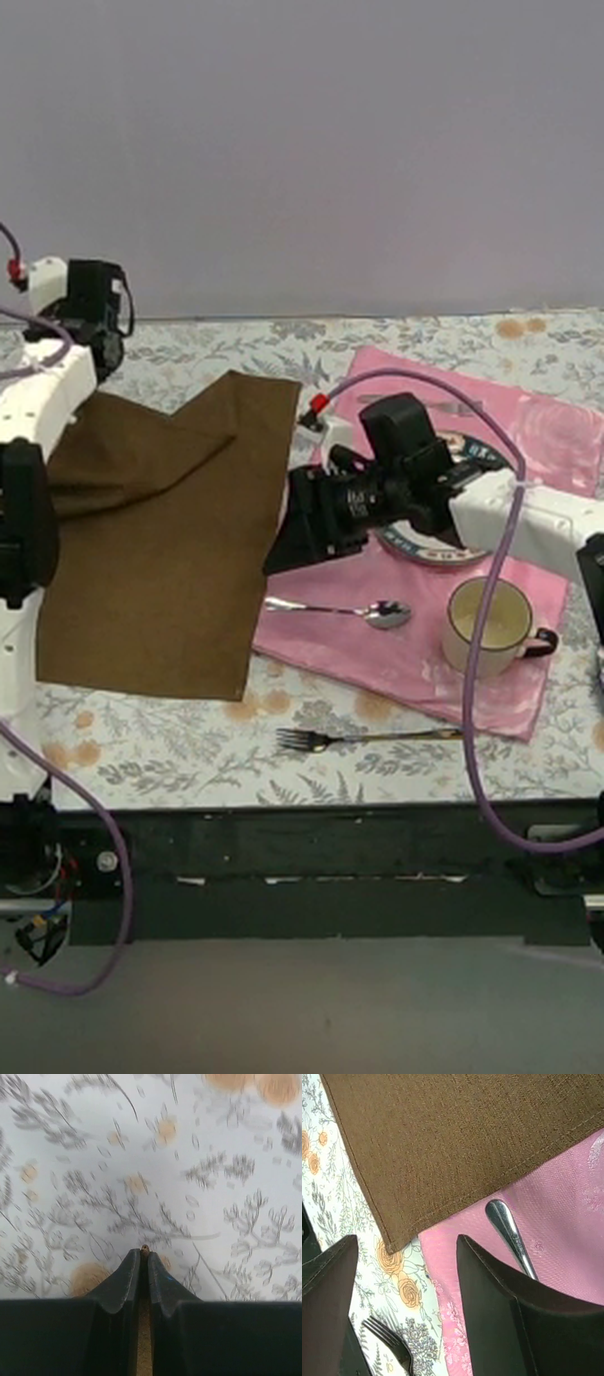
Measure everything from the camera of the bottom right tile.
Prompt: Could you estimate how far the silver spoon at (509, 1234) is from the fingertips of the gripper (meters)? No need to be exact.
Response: 0.09

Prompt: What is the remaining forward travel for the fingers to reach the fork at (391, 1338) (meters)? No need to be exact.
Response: 0.01

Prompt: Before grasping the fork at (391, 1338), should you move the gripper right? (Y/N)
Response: N

